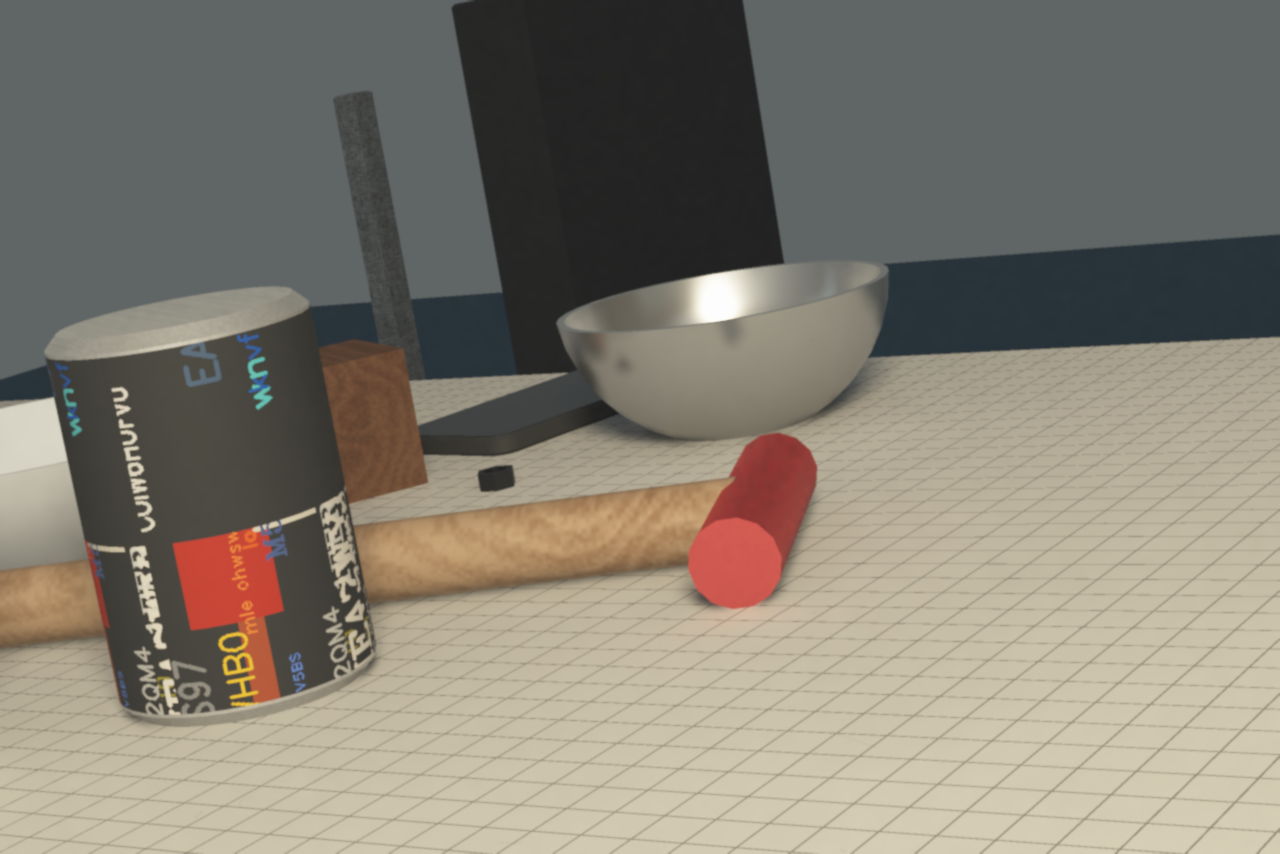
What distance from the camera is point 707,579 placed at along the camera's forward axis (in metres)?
0.712

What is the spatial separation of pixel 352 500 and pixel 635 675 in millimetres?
305

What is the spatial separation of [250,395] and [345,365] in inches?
10.68

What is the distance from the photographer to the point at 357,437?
0.947 metres

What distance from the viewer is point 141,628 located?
2.237ft

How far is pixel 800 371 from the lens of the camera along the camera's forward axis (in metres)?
0.918

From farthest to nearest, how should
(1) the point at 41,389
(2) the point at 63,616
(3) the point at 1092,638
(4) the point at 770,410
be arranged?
(1) the point at 41,389, (4) the point at 770,410, (2) the point at 63,616, (3) the point at 1092,638

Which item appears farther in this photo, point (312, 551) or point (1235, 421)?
point (1235, 421)

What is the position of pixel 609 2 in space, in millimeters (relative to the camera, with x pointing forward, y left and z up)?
(3310, 40, 561)

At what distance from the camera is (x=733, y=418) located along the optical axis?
929mm

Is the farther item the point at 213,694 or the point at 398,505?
the point at 398,505

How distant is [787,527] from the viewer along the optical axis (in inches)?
28.77

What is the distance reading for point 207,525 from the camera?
0.671 metres

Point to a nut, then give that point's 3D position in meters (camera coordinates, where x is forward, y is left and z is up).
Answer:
[496, 478], at (0.924, 0.053, -0.019)

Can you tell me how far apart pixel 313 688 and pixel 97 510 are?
0.076 m

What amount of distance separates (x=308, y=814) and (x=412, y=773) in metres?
0.030

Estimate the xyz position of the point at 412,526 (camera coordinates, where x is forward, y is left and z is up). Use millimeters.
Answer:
(776, 71, -31)

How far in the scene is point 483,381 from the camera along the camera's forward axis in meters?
1.173

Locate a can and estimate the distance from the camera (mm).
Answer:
(213,505), 670 mm
